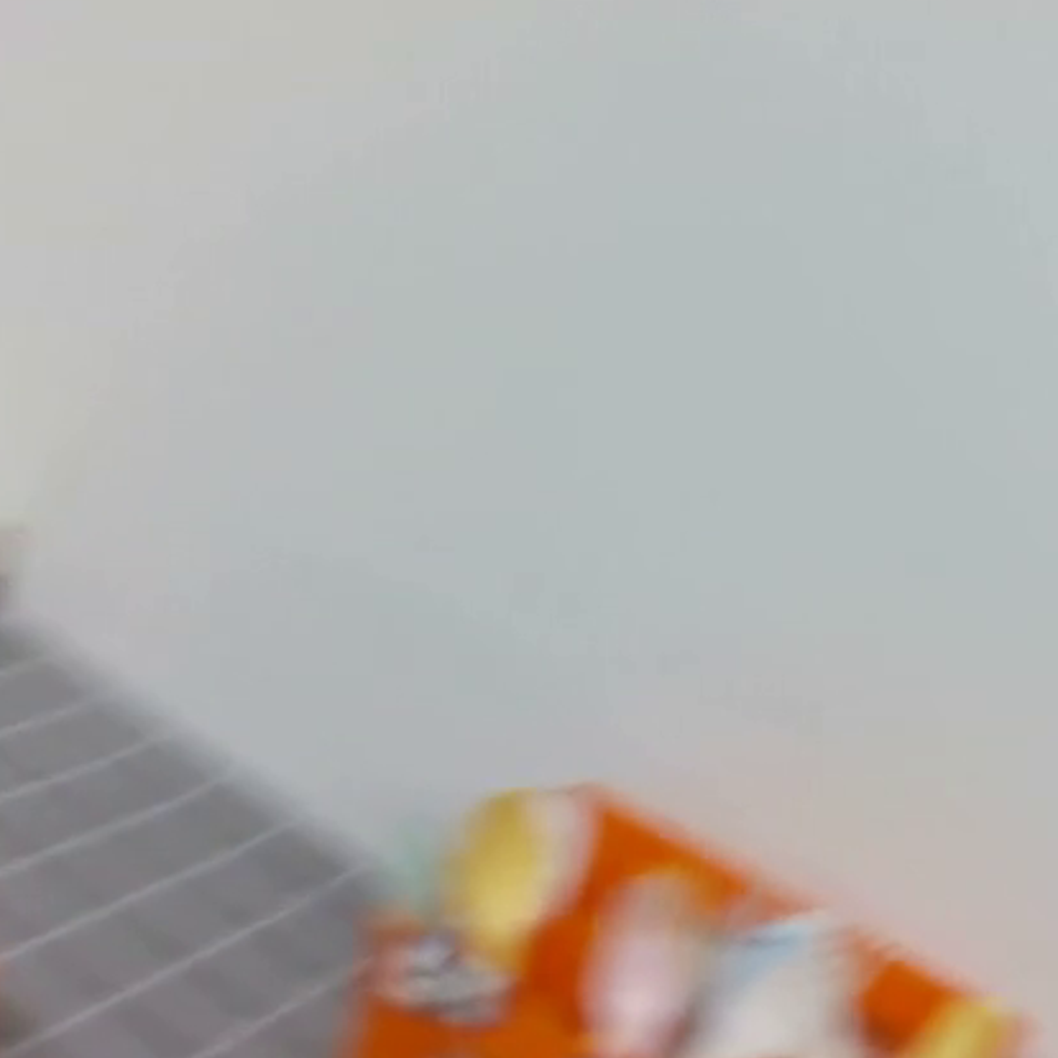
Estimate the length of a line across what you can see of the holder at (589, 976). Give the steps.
Real size ≈ 23.1 cm
Edge pixels: (364, 976), (949, 976)
Size in the image = 949 - 364 = 585 px
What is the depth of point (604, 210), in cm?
67.1
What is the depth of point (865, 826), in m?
0.653
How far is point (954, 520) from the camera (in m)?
0.605
